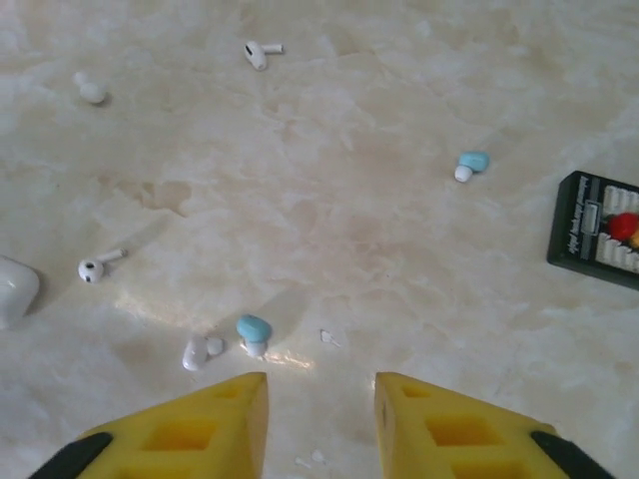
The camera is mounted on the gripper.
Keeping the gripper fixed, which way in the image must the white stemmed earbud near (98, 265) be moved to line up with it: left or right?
right
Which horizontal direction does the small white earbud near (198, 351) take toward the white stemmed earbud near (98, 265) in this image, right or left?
left
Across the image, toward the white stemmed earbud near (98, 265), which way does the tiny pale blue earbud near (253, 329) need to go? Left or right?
left
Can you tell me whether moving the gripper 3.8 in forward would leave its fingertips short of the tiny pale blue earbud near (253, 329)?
yes
